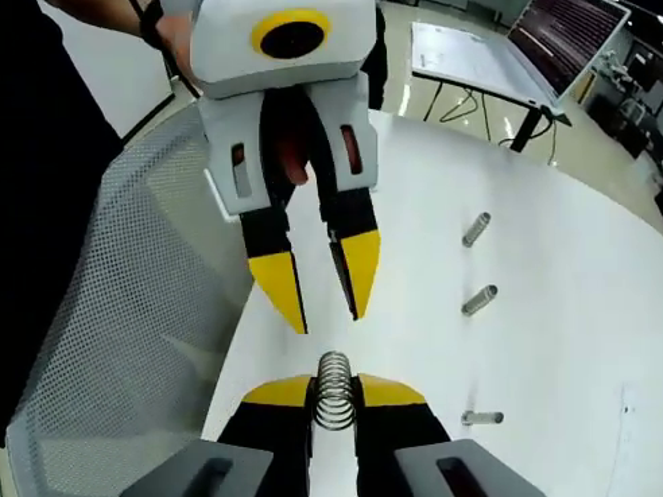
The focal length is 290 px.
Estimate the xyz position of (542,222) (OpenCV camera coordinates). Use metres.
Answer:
(0.343, -0.043, 0.371)

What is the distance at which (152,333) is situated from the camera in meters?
0.222

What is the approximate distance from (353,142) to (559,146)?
3.003 metres

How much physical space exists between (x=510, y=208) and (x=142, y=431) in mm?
554

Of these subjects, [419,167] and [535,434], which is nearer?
[535,434]

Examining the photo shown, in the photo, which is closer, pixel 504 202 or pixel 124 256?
pixel 124 256

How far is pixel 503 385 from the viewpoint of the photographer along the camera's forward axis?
0.799ft

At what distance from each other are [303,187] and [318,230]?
0.244ft

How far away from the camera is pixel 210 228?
10.60 inches

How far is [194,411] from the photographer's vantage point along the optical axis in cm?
26.9

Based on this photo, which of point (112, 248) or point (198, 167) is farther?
point (198, 167)

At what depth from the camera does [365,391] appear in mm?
94

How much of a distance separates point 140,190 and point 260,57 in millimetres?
182

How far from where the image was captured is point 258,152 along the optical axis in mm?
125

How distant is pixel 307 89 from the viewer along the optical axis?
0.122 m

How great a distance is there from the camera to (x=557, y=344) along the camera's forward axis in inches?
10.48

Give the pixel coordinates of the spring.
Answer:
(333,402)

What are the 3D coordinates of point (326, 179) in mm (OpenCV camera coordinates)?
(-2, -34, 140)
